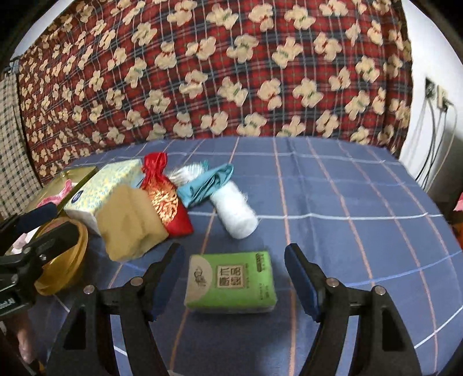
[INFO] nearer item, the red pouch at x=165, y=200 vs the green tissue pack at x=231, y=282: green tissue pack
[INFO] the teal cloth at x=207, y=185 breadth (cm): 3
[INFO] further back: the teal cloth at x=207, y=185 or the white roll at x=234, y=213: teal cloth
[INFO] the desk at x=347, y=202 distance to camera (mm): 216
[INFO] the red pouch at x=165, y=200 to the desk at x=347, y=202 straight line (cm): 24
